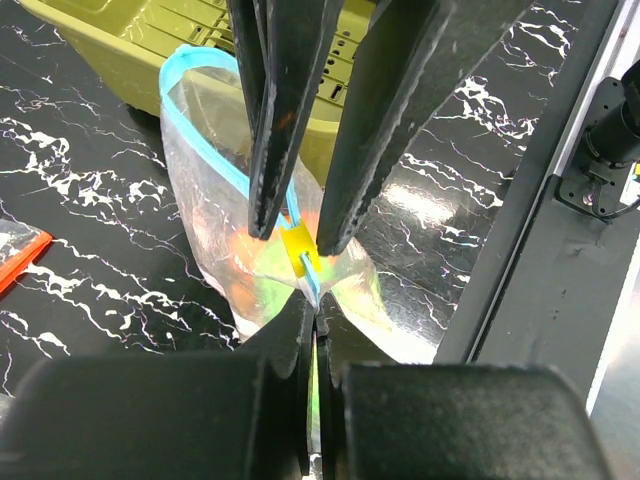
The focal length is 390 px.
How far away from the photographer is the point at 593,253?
1.479 feet

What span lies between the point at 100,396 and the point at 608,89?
65.5cm

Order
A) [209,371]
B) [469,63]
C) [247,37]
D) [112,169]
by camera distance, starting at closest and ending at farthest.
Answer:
[209,371] → [469,63] → [247,37] → [112,169]

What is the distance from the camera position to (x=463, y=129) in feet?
1.611

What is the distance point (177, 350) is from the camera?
40.5 cm

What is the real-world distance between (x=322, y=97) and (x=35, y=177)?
350 millimetres

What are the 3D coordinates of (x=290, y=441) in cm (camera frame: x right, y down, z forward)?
(-0.5, 3.2, 6.3)

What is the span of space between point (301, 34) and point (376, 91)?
0.027 metres

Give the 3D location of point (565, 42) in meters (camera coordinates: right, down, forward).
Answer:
(0.339, -0.280, 0.535)

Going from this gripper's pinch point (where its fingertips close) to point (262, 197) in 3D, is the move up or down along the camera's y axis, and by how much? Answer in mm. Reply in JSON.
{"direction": "up", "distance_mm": 31}

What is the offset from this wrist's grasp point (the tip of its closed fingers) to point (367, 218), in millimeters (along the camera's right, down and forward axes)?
(55, -49, 305)

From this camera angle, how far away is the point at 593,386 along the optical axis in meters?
0.411

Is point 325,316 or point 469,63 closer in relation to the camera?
point 469,63

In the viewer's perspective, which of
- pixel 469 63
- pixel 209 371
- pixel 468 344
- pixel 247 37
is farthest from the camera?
pixel 468 344

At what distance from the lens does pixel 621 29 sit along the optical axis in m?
0.546

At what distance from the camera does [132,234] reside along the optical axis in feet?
1.433

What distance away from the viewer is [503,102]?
1.656 ft

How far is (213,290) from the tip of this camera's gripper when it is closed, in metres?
0.300

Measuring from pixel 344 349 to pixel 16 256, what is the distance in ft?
1.547

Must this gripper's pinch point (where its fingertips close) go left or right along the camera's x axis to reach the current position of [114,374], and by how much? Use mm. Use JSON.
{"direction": "left", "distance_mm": 16}

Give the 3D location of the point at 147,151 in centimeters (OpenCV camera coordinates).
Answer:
(-20.9, -11.1, 46.5)

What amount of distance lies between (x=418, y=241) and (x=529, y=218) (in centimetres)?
14.2

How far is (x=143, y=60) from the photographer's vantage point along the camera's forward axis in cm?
30.4

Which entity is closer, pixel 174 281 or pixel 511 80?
pixel 174 281

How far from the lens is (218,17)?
1.619 feet

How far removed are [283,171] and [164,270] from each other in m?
0.374
